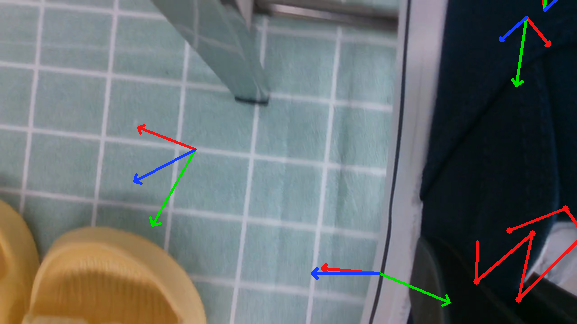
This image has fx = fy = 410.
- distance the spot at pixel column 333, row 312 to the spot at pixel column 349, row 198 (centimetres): 7
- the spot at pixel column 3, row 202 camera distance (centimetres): 26
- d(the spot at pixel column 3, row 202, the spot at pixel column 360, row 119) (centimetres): 23
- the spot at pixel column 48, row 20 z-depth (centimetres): 27
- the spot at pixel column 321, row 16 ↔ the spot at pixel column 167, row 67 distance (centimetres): 11
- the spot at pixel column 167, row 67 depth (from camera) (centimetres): 27
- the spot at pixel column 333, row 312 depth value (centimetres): 26
